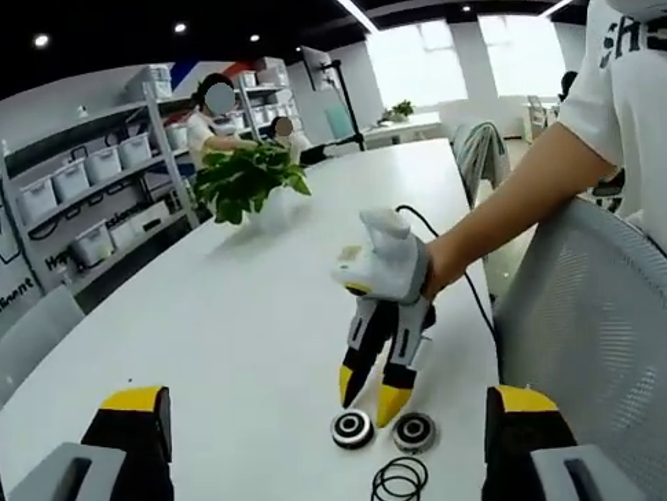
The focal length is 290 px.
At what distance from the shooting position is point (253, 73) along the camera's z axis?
3453 mm

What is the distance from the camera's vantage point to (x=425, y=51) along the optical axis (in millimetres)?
4420

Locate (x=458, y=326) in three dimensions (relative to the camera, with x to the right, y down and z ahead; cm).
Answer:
(16.7, 10.1, 35.5)

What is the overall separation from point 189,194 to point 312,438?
107.50 inches

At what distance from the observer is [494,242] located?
277mm

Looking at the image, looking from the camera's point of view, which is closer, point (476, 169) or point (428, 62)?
point (476, 169)

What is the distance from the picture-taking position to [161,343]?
506mm

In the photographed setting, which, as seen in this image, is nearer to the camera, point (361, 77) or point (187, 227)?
point (187, 227)

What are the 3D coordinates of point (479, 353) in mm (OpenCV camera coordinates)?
(176, 123, 305)

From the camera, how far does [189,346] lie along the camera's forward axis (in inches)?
18.80

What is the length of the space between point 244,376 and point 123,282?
256.2 centimetres

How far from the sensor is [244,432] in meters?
0.290

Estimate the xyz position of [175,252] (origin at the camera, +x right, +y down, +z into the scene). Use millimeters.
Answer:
(-641, 5, 1060)

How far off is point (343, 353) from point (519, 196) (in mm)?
293

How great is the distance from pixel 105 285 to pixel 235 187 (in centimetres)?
214.6

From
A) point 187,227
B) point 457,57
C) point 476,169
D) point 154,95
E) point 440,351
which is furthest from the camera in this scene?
point 457,57

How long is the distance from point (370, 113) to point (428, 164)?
4.769m

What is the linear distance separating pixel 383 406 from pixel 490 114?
5953mm

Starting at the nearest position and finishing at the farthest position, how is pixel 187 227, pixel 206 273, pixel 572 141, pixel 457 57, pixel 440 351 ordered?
1. pixel 572 141
2. pixel 440 351
3. pixel 206 273
4. pixel 187 227
5. pixel 457 57

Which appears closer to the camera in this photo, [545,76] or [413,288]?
[413,288]

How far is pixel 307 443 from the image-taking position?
26.3 centimetres

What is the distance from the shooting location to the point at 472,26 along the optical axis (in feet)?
12.699

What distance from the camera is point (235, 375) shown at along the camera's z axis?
385 millimetres
